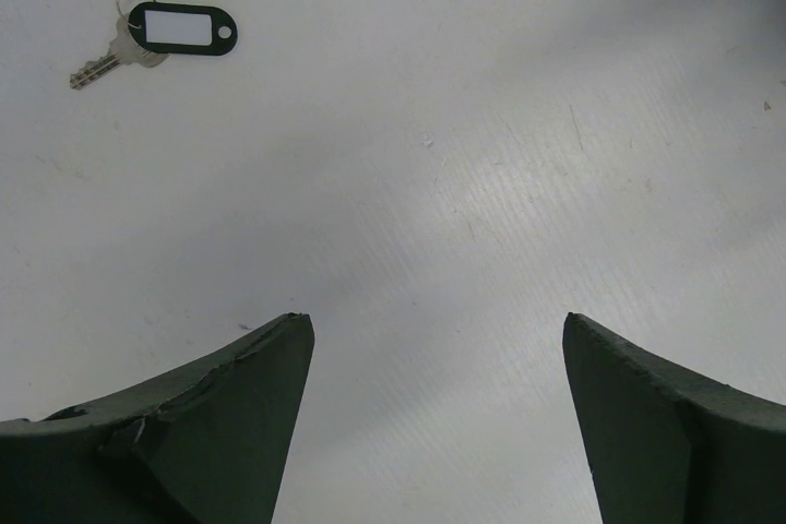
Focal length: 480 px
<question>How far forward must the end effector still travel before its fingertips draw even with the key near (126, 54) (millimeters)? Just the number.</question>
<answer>140</answer>
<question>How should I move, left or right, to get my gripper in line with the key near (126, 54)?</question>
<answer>left</answer>
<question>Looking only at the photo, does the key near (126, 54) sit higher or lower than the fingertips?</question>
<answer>higher</answer>
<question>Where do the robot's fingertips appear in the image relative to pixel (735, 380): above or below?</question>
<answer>above</answer>
